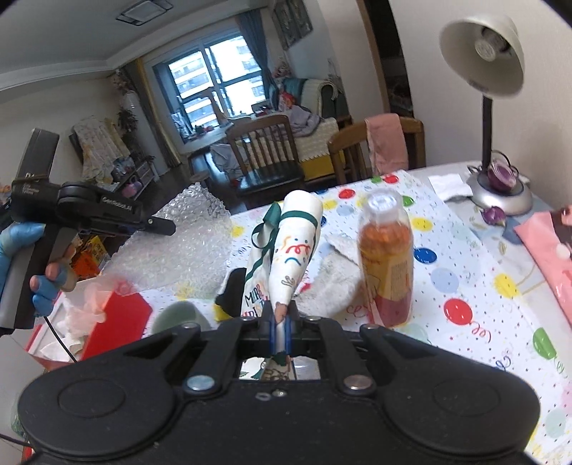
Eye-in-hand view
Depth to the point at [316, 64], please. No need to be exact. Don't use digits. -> two hundred nineteen centimetres
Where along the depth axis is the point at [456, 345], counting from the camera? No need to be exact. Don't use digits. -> twenty-seven centimetres
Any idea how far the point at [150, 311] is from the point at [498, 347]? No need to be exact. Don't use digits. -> sixty-two centimetres
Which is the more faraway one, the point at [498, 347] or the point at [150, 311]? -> the point at [150, 311]
